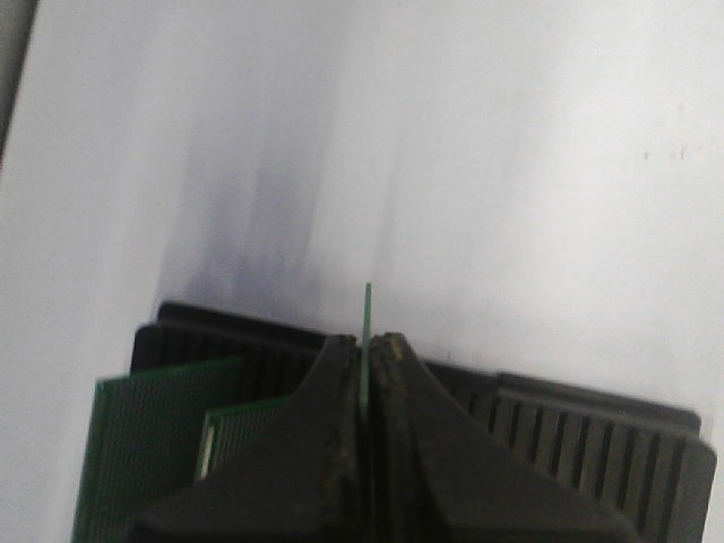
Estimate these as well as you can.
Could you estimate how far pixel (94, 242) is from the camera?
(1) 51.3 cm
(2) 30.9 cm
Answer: (2)
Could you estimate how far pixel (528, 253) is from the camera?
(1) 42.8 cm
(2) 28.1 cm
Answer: (2)
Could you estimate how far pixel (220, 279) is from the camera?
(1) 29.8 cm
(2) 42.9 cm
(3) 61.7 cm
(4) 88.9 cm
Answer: (1)
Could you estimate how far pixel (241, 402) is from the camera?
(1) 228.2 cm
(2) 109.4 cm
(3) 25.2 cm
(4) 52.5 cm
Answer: (3)
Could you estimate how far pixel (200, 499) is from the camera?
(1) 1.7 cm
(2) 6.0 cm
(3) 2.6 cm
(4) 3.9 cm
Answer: (2)
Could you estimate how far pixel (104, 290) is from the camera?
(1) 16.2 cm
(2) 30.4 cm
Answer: (2)
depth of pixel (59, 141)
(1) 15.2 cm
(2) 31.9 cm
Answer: (2)
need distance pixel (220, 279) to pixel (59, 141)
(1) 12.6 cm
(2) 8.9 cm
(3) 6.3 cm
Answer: (1)
